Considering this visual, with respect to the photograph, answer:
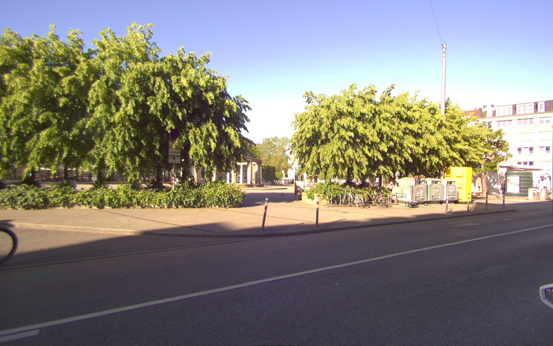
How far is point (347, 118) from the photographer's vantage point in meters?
15.5

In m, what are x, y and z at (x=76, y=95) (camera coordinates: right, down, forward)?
(-8.77, -3.30, 12.30)

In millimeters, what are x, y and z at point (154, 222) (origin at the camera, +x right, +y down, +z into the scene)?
(-3998, 1462, 9145)

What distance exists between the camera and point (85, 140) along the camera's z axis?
42.8 feet

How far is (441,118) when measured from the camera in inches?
740

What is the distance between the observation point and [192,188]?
13.8 meters

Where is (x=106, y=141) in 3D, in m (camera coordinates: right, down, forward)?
(-6.98, -1.31, 11.51)

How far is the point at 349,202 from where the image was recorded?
1552cm

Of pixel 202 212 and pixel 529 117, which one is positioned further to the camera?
pixel 529 117

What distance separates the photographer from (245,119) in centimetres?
1479

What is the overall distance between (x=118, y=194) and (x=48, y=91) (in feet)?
16.1

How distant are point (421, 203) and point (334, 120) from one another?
717cm

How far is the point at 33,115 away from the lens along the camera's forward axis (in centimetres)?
1115

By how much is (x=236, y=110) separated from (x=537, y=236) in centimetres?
1296

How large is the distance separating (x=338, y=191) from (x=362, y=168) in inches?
70.2

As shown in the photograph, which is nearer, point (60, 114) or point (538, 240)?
point (538, 240)

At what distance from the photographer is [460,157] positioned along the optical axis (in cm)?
2084

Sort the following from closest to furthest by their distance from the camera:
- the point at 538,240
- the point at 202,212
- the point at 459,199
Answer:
the point at 538,240 → the point at 202,212 → the point at 459,199

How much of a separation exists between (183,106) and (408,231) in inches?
416

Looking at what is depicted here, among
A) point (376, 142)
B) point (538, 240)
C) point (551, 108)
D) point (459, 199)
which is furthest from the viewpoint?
point (551, 108)

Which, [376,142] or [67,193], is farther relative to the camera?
[376,142]

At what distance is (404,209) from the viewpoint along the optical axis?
14179 millimetres

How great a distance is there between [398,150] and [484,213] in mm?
5632
